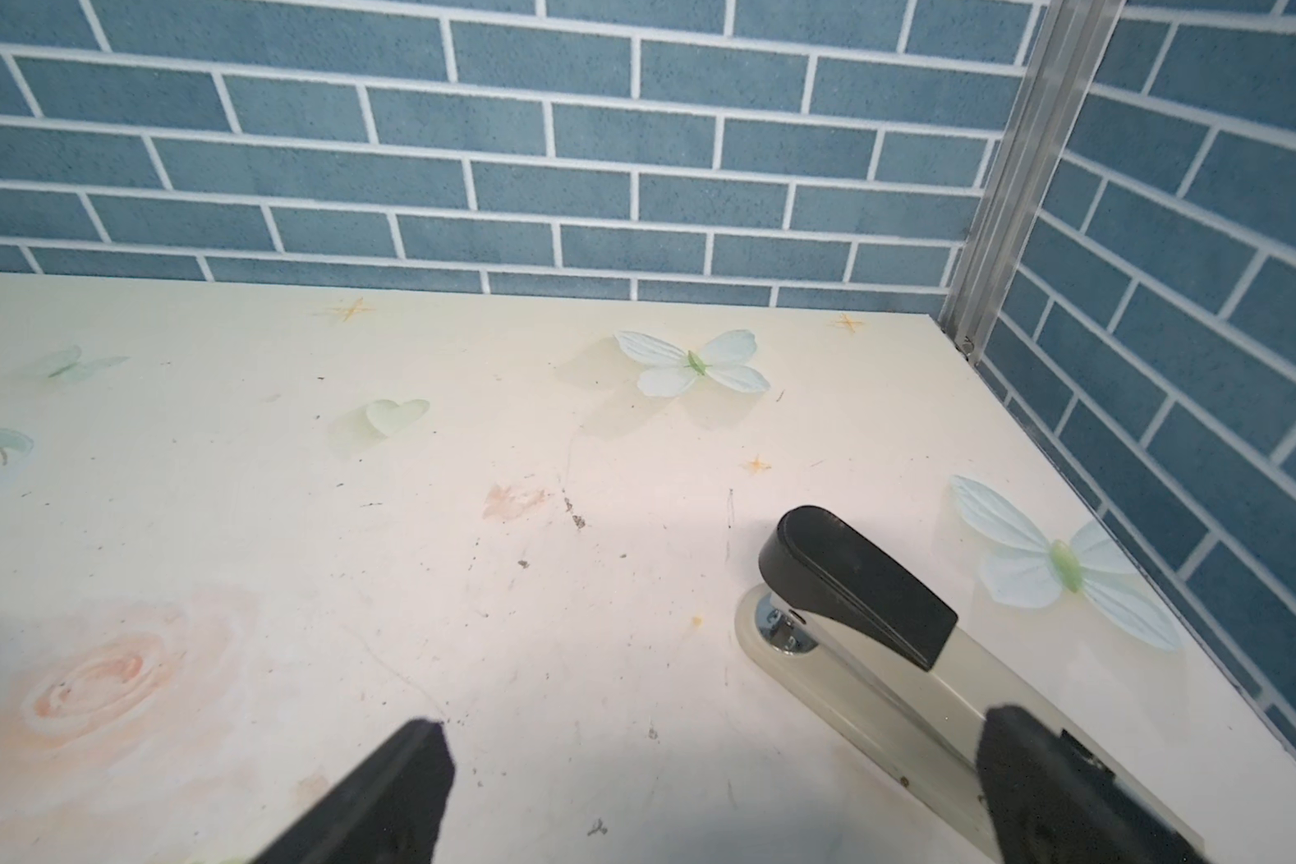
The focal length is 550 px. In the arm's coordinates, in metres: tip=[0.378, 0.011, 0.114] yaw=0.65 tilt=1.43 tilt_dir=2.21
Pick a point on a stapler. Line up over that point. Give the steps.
Stapler: at (858, 590)
Where the gripper would land: below the picture
Offset right in the picture ≈ 0.054 m
Offset up in the picture ≈ 0.068 m
Picture right, in the arm's axes = (cos(yaw), sin(yaw)) = (cos(0.65), sin(0.65)) = (0.796, 0.605)
Picture up, in the arm's axes = (-sin(yaw), cos(yaw)) = (-0.605, 0.796)
Move = offset right × picture right + offset up × picture up = 0.054 × (0.796, 0.605) + 0.068 × (-0.605, 0.796) = (0.002, 0.087) m
Goal = tip + move = (0.378, 0.011) + (0.002, 0.087) = (0.380, 0.098) m
Length of the move = √(0.002² + 0.087²) = 0.087 m
Lined up before the move (within 0.02 m)? 0.087 ≥ 0.02, so no
